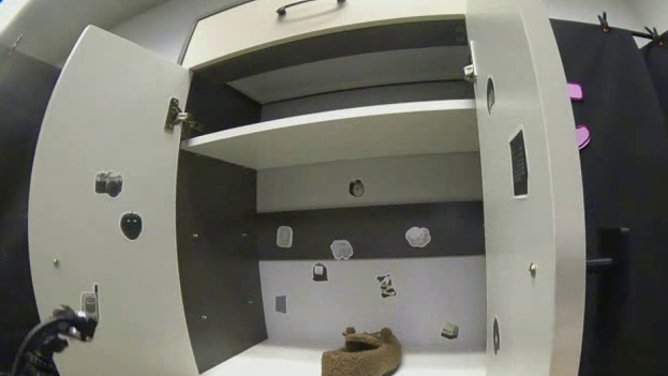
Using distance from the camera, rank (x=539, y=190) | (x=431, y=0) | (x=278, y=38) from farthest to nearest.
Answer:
(x=278, y=38), (x=431, y=0), (x=539, y=190)

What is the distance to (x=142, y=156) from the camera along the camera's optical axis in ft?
1.57

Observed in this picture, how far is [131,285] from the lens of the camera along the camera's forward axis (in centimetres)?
42.0

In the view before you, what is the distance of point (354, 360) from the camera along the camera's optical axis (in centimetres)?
42.3

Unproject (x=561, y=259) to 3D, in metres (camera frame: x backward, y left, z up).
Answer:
(-0.120, -0.097, -0.033)

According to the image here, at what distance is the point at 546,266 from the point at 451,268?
54.8cm

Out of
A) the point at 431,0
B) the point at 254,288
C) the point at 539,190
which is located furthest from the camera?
the point at 254,288

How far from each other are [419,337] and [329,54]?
672 millimetres

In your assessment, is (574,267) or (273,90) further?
(273,90)

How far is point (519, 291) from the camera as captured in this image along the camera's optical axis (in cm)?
18.5

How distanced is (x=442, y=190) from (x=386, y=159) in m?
0.14

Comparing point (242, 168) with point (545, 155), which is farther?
point (242, 168)

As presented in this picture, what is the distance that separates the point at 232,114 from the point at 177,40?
46.74 inches

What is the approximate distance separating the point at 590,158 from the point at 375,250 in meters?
0.65

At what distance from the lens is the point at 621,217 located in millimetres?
664

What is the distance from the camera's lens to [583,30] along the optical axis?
2.711ft

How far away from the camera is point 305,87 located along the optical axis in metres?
0.76

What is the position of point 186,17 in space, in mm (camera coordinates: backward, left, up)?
(-1527, 871, 1072)

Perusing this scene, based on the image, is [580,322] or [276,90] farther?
[276,90]

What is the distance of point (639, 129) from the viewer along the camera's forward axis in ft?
2.26

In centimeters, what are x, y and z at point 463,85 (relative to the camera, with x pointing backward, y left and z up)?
(-69.9, -27.6, 27.3)

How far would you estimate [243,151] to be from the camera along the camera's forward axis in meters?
0.65

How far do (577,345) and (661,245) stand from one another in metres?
0.91
